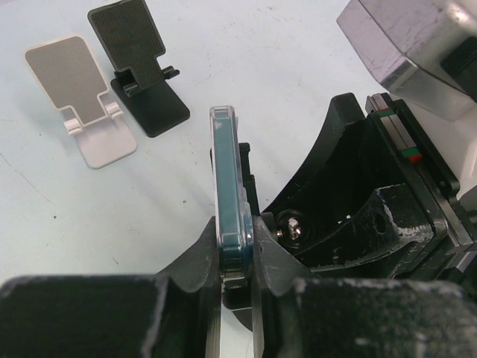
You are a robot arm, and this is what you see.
If the white folding stand at pixel (63, 65) had to be moved to sit on the centre marker, should it go left or right?
a) left b) right
=> b
Moving the black stand at pixel (123, 25) away from the photo's centre by pushing: which side is the pusher on, left or right?
a) left b) right
=> b
Which direction, left or right, would you tug the black stand at pixel (123, 25) to get it nearer the middle of the image?
a) left b) right
=> b
